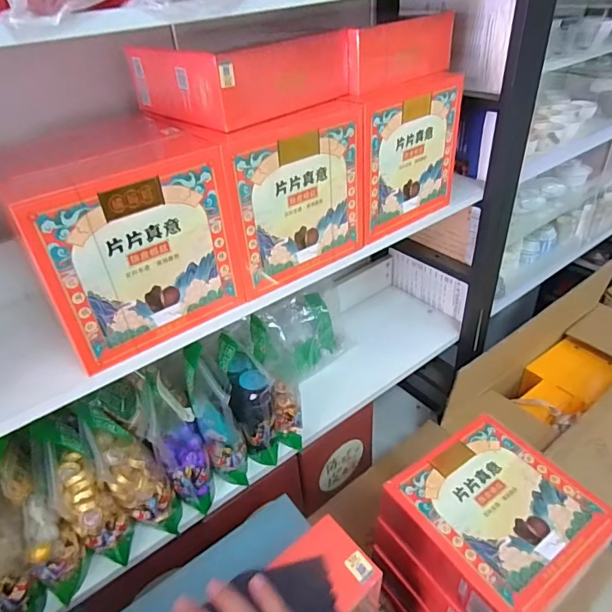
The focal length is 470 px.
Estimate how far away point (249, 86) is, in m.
0.574
